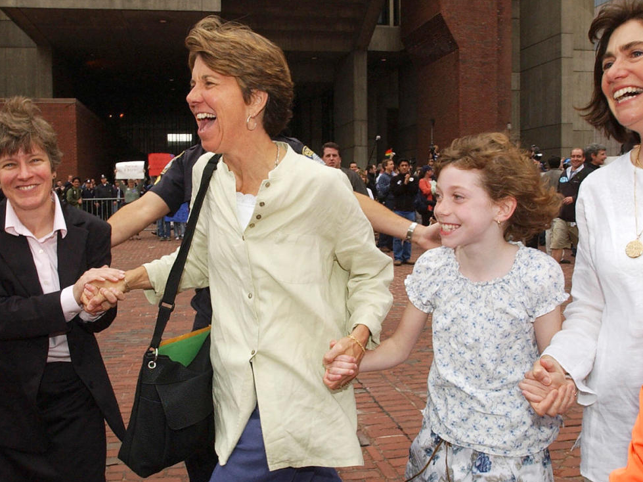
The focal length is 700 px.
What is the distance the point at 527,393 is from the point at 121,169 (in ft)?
85.9

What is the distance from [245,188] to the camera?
2540 millimetres

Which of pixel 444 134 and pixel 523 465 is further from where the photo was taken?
pixel 444 134

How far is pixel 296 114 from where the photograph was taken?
41.6 m

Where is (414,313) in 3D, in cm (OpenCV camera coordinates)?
(34, 26, 255)

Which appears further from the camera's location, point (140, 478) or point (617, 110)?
point (140, 478)

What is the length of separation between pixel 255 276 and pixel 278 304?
119 millimetres

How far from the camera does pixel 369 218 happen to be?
11.2ft

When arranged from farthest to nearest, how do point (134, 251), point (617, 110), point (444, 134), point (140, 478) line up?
point (444, 134) → point (134, 251) → point (140, 478) → point (617, 110)

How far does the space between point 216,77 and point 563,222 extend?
30.3ft

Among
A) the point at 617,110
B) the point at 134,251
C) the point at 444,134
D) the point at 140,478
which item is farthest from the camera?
the point at 444,134

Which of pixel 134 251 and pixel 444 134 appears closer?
pixel 134 251

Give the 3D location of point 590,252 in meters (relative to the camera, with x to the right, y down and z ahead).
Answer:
(0.85, 0.04, 2.23)

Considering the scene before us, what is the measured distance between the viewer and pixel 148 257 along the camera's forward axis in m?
15.8

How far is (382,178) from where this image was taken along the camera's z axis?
50.2ft

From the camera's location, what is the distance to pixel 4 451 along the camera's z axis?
273cm

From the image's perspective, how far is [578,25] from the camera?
28790mm

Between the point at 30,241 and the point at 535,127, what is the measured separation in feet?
98.7

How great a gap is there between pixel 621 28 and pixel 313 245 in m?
1.20

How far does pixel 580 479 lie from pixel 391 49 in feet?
93.1

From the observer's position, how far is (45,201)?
2842mm

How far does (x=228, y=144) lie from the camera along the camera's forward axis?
244cm

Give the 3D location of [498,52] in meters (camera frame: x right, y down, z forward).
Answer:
(6.35, -6.74, 25.24)
